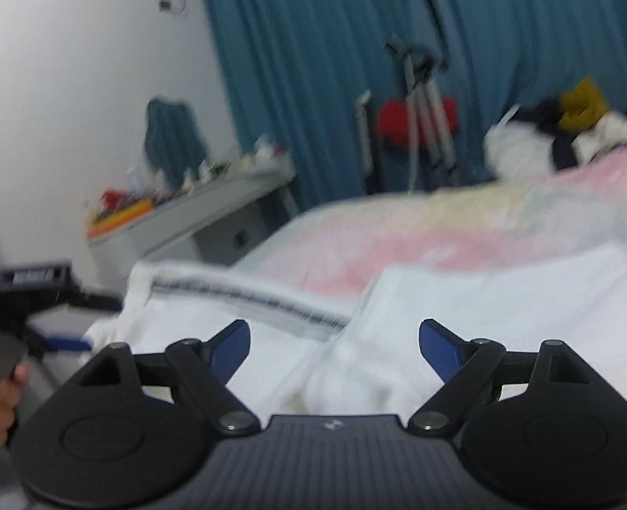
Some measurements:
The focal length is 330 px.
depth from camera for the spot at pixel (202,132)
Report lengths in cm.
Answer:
183.2 cm.
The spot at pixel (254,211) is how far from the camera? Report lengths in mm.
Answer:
2167 mm from the camera.
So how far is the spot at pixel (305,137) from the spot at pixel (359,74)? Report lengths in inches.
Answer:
About 20.2 in, straight-line.
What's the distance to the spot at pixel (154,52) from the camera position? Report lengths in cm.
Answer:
Around 150.3 cm.
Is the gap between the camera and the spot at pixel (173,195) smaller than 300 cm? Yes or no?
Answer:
Yes
